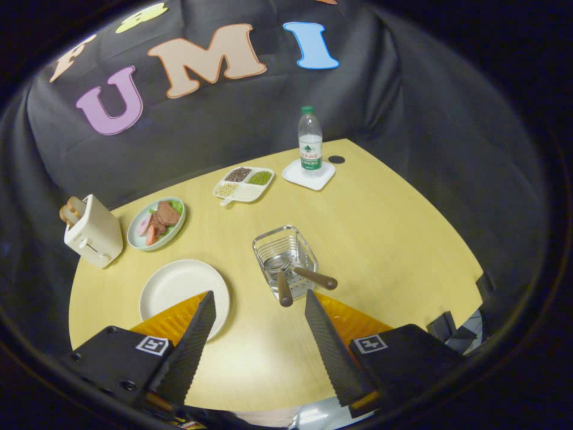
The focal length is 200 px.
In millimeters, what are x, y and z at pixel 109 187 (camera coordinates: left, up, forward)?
(796, 161, 611)

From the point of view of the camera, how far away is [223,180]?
60.7cm

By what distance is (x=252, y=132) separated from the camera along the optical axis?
0.673m

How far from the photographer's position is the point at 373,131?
757mm

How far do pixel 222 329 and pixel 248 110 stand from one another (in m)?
0.741

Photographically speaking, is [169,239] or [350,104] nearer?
[169,239]

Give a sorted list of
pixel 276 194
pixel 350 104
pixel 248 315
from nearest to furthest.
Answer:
1. pixel 248 315
2. pixel 276 194
3. pixel 350 104

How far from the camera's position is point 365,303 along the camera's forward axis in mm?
291

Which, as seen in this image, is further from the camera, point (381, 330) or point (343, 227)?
point (343, 227)

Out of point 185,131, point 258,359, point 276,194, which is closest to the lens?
point 258,359

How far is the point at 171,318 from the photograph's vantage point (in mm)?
84

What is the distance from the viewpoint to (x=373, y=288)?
12.15 inches

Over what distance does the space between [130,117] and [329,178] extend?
2.443 feet

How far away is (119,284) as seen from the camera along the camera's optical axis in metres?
0.346

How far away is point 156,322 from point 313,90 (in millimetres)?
811

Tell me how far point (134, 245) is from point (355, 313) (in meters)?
0.563

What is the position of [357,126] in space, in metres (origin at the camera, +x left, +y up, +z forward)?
(-0.320, 0.438, 0.734)

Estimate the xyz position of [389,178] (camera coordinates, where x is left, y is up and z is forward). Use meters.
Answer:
(-0.319, 0.128, 0.535)

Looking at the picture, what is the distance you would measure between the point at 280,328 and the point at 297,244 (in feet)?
0.553

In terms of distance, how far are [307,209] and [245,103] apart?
487 mm

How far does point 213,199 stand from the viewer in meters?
0.559

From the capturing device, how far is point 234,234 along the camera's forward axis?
0.443 meters

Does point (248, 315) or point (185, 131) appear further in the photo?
point (185, 131)
